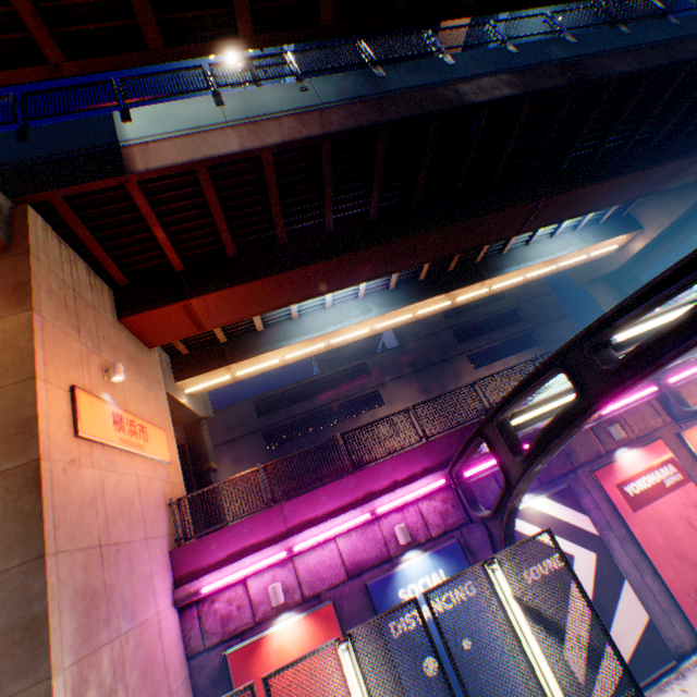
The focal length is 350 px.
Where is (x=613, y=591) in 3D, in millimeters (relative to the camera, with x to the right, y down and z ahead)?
(6813, 6253, 8953)

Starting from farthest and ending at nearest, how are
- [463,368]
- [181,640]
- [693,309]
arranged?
[463,368] > [181,640] > [693,309]

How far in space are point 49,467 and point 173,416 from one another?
37.2 feet

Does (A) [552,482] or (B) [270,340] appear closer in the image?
(A) [552,482]

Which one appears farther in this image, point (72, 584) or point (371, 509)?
point (371, 509)

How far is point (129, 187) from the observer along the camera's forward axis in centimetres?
886

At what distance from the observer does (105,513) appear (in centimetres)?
688

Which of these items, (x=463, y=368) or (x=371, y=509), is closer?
(x=371, y=509)

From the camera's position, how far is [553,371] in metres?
4.52

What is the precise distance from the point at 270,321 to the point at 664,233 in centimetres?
2385

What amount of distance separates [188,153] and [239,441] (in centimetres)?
2537

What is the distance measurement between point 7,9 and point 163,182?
12.5ft

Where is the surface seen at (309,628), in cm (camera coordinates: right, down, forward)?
(-92, 667, 829)

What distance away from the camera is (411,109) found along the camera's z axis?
1036cm

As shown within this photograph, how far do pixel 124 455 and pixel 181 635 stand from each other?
437cm

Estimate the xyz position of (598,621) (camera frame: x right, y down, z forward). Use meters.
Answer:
(3.88, 4.23, 5.41)

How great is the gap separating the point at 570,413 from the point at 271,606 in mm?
8248

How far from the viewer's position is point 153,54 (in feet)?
22.4

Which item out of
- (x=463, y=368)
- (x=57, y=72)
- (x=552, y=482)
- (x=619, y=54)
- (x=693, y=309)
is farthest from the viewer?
(x=463, y=368)

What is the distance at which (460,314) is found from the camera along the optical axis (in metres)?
36.9

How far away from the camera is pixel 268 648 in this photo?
319 inches

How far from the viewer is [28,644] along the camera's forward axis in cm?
476

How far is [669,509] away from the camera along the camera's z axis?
9.88 m
